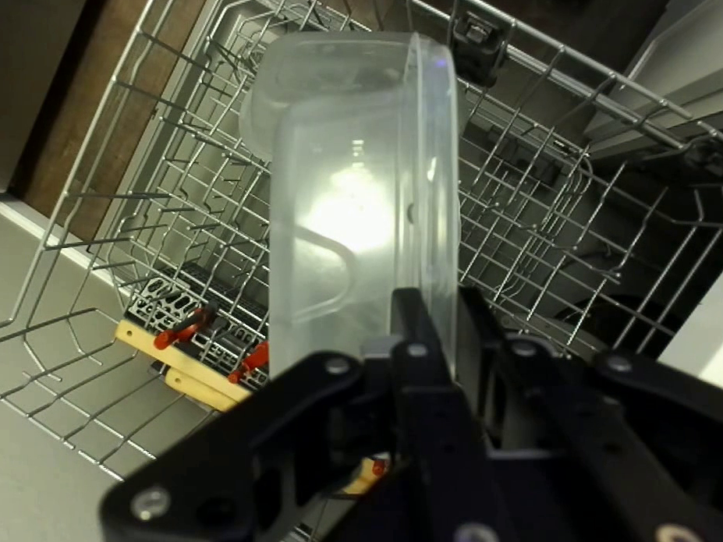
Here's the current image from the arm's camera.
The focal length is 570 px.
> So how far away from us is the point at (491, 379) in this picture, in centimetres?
roughly 14.2 centimeters
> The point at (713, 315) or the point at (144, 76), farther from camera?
the point at (144, 76)
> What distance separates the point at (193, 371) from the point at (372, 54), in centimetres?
roughly 36.9 centimeters
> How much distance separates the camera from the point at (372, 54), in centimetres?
roughly 55.1 centimeters
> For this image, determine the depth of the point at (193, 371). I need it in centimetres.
roughly 59.8 centimeters
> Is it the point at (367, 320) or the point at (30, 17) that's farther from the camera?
the point at (30, 17)
